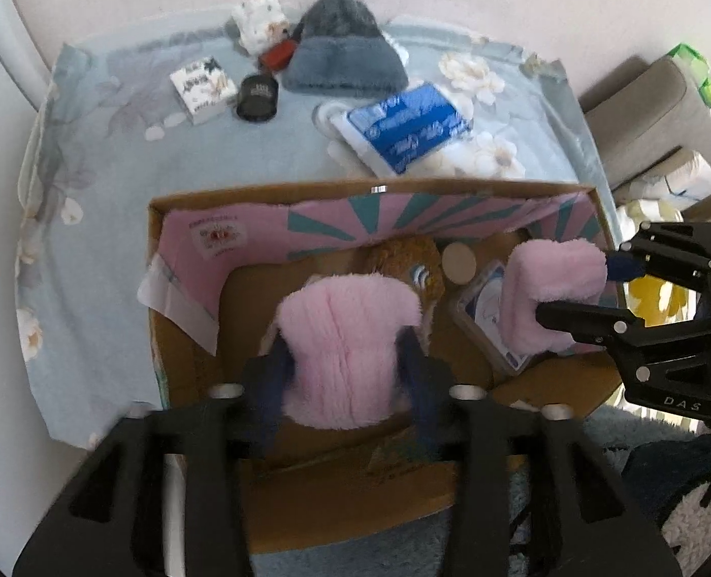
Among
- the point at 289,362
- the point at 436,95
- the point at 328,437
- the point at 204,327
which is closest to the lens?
the point at 289,362

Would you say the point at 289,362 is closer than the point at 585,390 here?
Yes

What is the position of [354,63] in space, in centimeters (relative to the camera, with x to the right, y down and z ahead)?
(0.1, -20.9, 23.8)

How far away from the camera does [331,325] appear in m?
0.109

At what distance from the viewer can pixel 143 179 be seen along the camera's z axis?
0.673 ft

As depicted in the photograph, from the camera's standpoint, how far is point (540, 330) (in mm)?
171

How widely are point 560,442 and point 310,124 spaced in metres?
0.284

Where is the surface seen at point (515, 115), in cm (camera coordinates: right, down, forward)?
(22.1, -23.0, 33.8)

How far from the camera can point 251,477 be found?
191 mm

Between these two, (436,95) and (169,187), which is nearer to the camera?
(169,187)

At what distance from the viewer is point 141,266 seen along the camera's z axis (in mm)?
198

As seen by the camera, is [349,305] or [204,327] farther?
[204,327]

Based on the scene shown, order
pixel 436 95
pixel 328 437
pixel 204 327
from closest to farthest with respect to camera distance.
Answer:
pixel 204 327
pixel 328 437
pixel 436 95

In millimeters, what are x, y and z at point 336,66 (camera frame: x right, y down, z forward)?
(-16, -204, 237)

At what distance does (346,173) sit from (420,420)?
223 mm

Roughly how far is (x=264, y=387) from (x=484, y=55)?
485 mm

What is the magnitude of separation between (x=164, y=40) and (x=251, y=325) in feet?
1.036

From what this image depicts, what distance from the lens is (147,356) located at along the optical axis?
190mm

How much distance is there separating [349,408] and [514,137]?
1.255ft

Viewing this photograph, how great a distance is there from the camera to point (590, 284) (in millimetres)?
152

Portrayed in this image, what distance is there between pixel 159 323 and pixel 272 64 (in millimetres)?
266

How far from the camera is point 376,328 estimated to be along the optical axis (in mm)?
112

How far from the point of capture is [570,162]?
35.5cm
